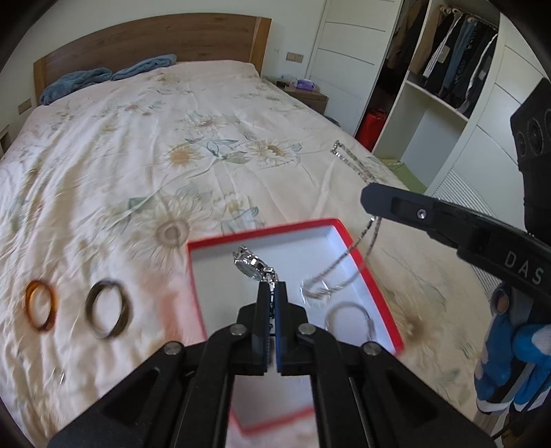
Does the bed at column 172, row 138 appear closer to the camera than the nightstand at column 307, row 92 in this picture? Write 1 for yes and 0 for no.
1
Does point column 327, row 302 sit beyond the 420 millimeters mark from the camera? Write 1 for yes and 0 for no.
0
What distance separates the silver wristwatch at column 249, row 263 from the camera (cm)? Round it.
15 centimeters
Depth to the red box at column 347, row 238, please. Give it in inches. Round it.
11 inches
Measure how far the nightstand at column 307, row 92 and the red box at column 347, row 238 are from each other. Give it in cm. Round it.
156 centimeters
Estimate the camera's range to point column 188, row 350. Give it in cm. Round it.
7 centimeters
